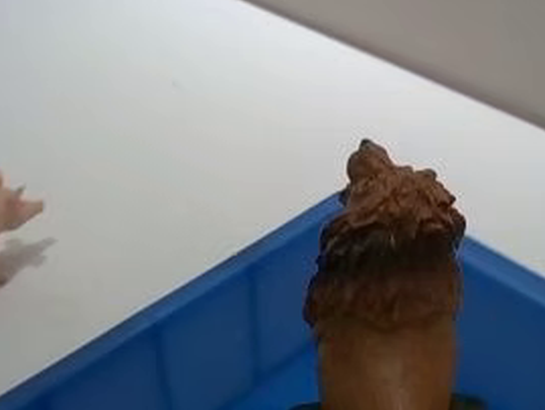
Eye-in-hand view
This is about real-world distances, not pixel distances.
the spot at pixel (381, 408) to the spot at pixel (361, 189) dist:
45 millimetres
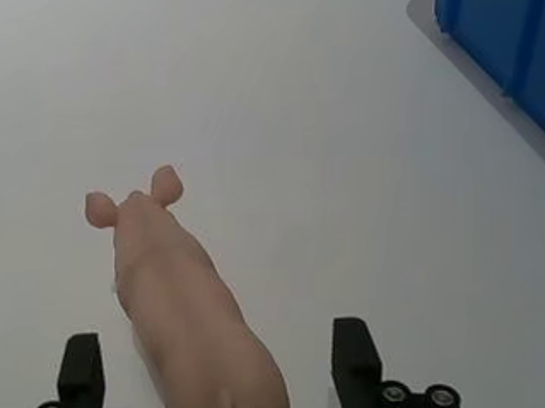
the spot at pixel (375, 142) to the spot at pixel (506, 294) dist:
72 millimetres
